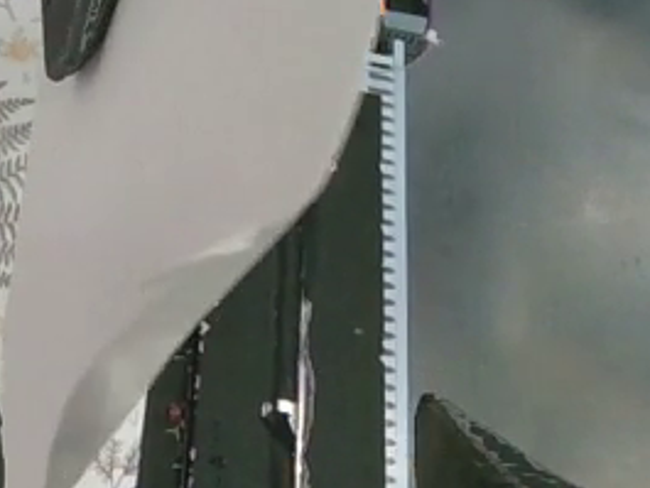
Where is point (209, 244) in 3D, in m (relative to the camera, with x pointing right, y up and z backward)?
(-0.015, 0.000, -0.120)

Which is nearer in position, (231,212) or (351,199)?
(231,212)

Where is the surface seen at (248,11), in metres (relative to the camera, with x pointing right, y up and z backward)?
(-0.010, 0.030, -0.128)

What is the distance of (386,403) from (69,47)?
43.3 centimetres

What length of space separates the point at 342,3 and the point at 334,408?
0.461 meters

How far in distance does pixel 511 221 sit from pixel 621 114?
0.456ft

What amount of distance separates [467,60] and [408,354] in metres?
0.229

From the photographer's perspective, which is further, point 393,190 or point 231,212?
point 393,190

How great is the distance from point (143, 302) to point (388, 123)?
0.536 meters

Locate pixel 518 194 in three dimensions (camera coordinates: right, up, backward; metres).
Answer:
(0.128, 0.032, -0.664)

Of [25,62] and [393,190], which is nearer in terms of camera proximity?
[25,62]

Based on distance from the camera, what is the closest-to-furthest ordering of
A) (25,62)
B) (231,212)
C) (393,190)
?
(231,212), (25,62), (393,190)

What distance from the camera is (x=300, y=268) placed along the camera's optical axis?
58.8 cm

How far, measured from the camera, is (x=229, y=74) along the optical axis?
128 mm

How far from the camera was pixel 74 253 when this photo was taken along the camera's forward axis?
0.502 ft

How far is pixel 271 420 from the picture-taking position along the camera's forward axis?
0.543 meters

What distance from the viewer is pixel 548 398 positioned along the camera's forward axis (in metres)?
0.607

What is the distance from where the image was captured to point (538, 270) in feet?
2.112

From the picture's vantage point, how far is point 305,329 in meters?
0.572

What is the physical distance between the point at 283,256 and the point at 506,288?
14.8 centimetres

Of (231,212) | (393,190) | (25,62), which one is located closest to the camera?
(231,212)

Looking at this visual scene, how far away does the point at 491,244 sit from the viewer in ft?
2.100

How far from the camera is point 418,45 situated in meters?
0.688
